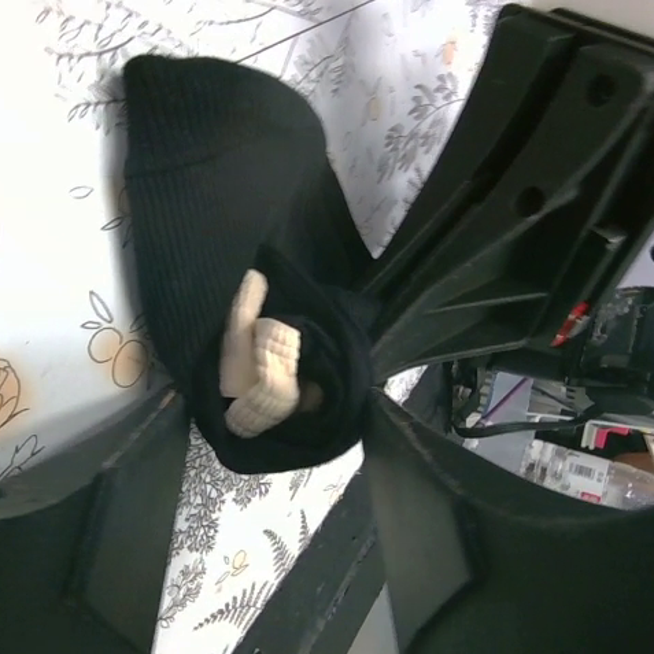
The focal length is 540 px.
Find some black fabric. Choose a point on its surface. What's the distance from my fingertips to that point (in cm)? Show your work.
Where the fingertips would meet: pixel (273, 399), depth: about 14.9 cm
Black fabric: pixel (236, 192), depth: about 14.5 cm
Forward = object depth - fingertip depth = 14.5 - 14.9 = -0.4 cm
Right of the fingertips: about -1.0 cm
Down from the fingertips: about -5.6 cm
Distance = sqrt(forward^2 + right^2 + down^2) = sqrt((-0.4)^2 + (-1.0)^2 + (-5.6)^2) = 5.7 cm
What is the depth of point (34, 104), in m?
0.11
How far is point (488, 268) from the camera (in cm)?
18.0
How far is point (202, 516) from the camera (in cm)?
17.9
